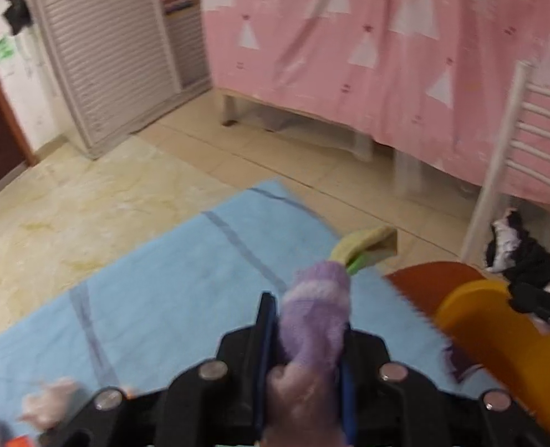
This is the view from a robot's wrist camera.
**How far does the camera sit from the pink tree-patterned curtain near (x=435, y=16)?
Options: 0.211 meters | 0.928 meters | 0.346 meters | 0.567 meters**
0.928 meters

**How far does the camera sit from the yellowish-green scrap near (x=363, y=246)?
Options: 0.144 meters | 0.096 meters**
0.144 meters

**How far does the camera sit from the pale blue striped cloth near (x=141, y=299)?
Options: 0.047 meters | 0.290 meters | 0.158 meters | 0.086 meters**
0.290 meters

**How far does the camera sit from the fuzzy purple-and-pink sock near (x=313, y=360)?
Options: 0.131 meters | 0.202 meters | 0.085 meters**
0.085 meters

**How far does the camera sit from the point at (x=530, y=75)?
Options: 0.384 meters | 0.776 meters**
0.384 meters

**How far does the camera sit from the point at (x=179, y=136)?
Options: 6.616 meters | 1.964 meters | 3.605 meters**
1.964 meters

